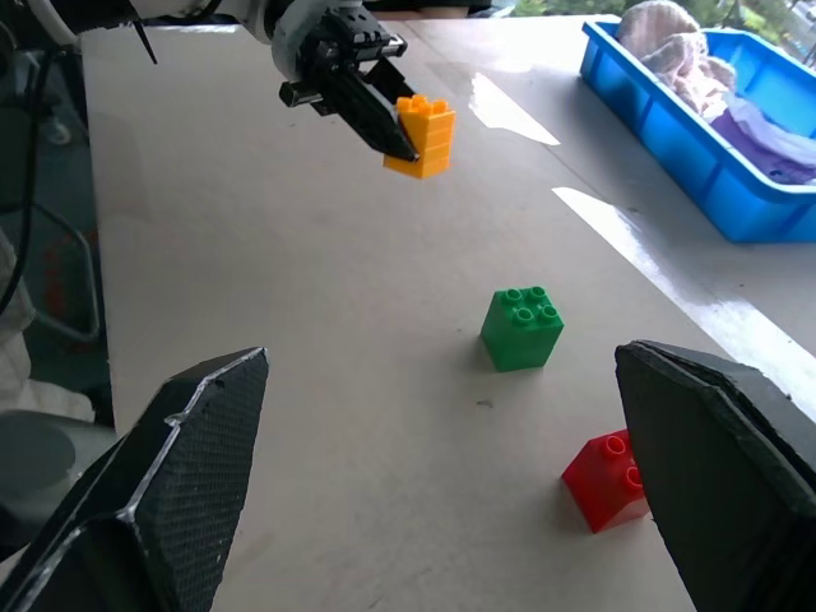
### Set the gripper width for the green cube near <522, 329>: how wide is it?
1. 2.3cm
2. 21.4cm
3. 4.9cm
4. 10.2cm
3

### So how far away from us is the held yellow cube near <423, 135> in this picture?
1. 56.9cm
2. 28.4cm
2

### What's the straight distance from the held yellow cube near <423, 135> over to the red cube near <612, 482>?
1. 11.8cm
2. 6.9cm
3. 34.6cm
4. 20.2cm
4

